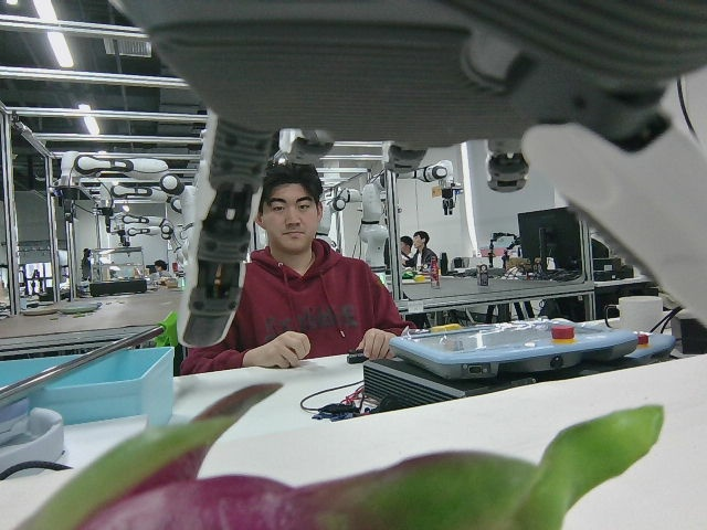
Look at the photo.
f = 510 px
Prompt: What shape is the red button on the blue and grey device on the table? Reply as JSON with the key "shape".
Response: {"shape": "round"}

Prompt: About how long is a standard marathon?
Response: A standard marathon is about 42.2 kilometres long.

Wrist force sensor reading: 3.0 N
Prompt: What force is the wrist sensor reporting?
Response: The wrist sensor is reporting 3.0 N.

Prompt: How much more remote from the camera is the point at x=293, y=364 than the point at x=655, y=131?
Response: 100.8 centimetres

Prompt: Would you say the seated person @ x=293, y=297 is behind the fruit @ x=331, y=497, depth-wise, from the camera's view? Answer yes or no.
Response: yes

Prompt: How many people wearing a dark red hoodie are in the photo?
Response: Just one

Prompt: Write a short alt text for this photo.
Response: A person sits at a white table in a robotics lab, seen from beneath a robotic hand.

